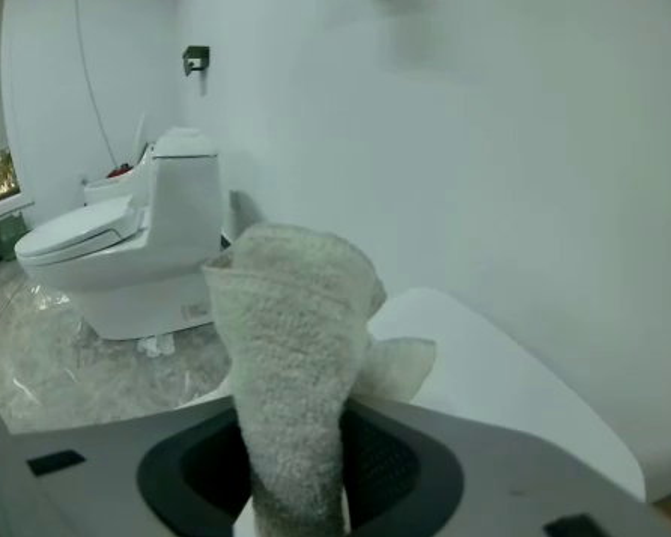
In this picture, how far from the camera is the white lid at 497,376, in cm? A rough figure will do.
19 cm

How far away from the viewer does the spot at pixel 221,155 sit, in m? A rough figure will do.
0.95 m

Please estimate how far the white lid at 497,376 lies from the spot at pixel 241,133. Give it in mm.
991 mm

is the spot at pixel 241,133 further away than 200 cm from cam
no

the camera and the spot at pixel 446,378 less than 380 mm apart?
yes

